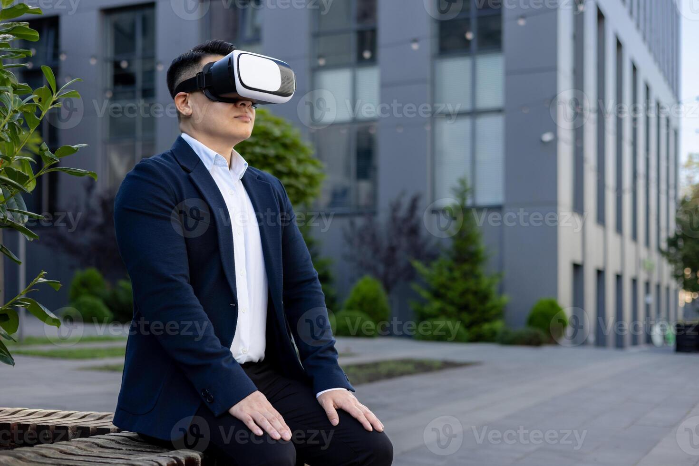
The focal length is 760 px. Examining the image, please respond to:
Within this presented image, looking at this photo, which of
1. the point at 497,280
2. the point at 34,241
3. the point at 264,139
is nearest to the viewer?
the point at 264,139

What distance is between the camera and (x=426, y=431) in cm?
587

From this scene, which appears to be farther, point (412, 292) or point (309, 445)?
point (412, 292)

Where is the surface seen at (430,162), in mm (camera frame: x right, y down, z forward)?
(2093, -1833, 19844)

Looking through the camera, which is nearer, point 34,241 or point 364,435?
point 364,435

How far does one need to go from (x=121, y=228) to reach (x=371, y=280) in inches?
657

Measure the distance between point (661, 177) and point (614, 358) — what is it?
1014 inches

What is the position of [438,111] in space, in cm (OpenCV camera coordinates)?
(233, -316, 1998)

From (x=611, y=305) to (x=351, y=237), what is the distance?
1005 centimetres

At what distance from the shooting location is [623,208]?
2702 cm

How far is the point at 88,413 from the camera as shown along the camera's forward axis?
265 centimetres

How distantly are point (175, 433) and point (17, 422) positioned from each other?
677 millimetres

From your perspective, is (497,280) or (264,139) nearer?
(264,139)

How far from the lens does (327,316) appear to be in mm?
2457

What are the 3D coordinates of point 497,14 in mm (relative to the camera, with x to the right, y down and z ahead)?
(3758, -5574, 19453)

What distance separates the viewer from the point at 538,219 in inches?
736

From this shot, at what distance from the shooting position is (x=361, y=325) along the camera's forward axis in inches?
695

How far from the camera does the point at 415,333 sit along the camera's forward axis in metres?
18.0

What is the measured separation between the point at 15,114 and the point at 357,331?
1556 cm

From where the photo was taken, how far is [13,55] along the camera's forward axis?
2.40m

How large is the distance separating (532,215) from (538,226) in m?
0.32

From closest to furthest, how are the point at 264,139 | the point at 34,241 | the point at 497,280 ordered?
the point at 264,139
the point at 497,280
the point at 34,241

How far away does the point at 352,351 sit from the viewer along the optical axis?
13758 millimetres
